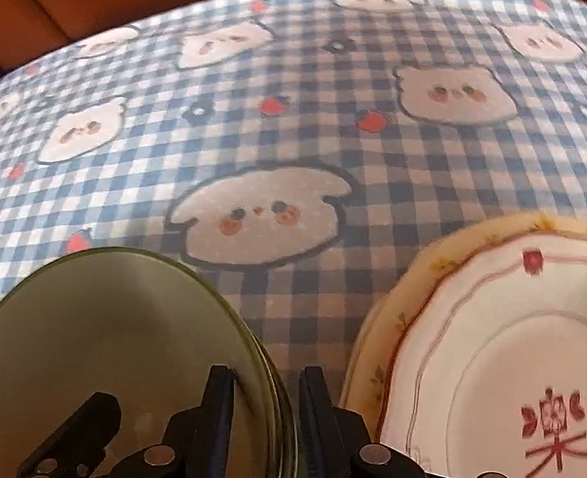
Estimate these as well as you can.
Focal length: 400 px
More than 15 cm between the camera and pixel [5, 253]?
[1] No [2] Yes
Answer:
2
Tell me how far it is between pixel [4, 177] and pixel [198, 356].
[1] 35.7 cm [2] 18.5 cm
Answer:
1
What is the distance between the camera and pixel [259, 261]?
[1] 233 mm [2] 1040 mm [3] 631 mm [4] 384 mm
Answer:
1
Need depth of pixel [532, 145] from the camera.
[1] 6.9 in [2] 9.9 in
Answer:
2
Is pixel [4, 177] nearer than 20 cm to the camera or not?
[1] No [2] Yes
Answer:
1
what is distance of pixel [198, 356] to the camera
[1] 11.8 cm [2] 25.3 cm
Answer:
1
